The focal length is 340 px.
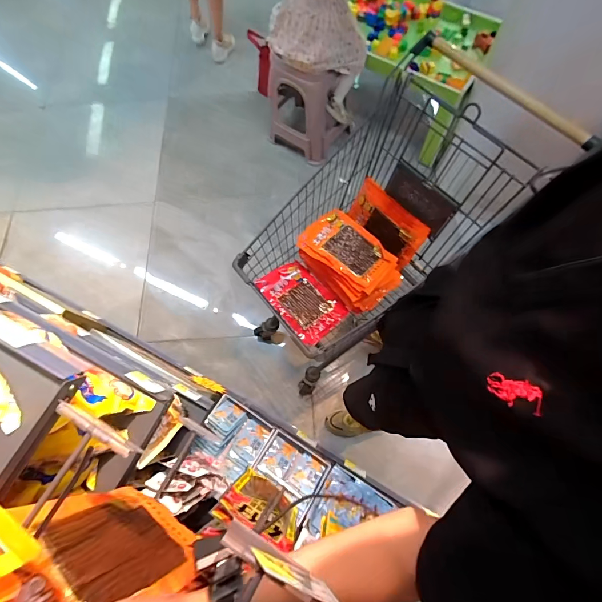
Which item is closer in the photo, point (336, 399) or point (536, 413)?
point (536, 413)

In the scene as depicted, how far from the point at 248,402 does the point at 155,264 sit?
83.2cm

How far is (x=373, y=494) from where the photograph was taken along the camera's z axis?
102.9 centimetres

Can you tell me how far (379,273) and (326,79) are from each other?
3.437ft

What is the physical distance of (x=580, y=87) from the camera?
1.064 m

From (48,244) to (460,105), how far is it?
212.9cm

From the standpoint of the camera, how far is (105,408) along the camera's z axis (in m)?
0.572

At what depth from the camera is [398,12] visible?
1.550m

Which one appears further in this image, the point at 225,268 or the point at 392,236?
the point at 225,268

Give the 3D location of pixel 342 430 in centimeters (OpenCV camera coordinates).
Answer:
(16.3, 50.5, 130.7)

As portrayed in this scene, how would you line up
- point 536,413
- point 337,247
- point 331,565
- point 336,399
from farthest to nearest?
point 336,399 → point 337,247 → point 331,565 → point 536,413

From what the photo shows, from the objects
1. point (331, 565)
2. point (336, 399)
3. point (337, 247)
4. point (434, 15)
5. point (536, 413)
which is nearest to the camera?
point (536, 413)

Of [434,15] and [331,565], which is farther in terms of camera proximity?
[434,15]

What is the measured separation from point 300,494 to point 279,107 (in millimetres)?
1822

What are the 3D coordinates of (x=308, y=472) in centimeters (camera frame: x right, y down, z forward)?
(2.3, 55.7, 109.5)

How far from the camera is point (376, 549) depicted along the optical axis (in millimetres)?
329

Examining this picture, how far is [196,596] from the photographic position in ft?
1.124

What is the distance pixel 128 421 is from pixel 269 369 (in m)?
0.834

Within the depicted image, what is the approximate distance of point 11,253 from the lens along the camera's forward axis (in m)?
1.738

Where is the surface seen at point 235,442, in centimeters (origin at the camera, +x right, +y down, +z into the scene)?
(-22.2, 48.2, 114.3)

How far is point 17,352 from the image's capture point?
419mm

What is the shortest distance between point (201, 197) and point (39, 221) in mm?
859

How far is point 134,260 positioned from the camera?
6.457 feet
